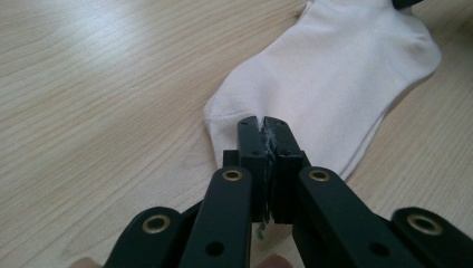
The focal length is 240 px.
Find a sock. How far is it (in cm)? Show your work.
Position in the image: (335, 72)
Endpoints: (265, 49), (372, 137)
Span in pixels = √((372 - 265)² + (137 - 49)²) = 139 px
True span ≈ 8.5 cm
Distance from the camera = focal length · true span / span in pixels = 240 · 8.5 / 139 = 14.7 cm
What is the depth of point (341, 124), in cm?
12.9
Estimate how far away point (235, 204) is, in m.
0.06
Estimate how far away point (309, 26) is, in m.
0.17
